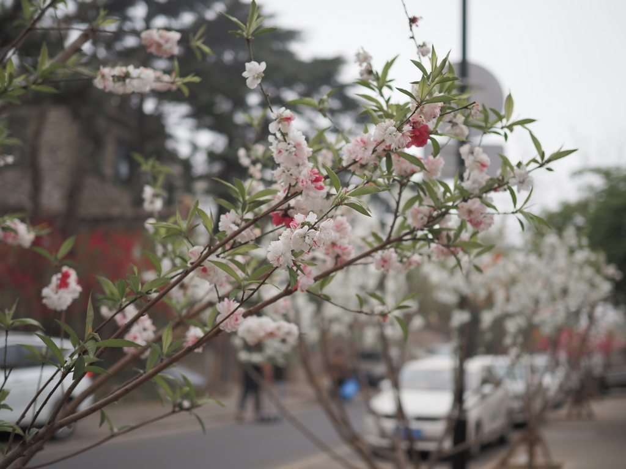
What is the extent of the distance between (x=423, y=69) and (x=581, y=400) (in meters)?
15.4

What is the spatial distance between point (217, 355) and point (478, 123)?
61.3ft

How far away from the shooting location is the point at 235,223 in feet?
6.39

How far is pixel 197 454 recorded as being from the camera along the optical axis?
8930mm

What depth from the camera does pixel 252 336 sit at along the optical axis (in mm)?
2584

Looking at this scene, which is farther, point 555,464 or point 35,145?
point 35,145

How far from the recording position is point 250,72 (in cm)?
194

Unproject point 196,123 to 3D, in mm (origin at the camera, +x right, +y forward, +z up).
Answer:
(-4011, 17922, 3843)

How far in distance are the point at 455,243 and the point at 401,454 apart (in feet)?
8.91

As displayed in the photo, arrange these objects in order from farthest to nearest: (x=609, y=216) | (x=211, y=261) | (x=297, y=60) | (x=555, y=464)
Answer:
(x=297, y=60) > (x=609, y=216) > (x=555, y=464) > (x=211, y=261)

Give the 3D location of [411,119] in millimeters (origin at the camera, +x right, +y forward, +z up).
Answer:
(338, 1790, 394)

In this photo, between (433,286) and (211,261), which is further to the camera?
(433,286)

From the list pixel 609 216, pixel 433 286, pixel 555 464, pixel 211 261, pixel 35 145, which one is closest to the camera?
pixel 211 261

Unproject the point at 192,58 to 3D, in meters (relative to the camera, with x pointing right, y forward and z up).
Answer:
(-3.91, 16.95, 5.73)

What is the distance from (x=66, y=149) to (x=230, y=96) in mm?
6124

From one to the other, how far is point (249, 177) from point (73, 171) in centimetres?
1376

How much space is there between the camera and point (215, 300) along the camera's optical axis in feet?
8.32

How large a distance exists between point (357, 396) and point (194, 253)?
21.6 metres

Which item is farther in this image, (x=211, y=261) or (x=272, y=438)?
(x=272, y=438)

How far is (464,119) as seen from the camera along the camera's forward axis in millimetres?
2074

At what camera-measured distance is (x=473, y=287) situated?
7.36 meters

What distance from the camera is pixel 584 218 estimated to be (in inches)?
450

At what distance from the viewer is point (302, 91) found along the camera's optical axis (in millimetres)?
16969
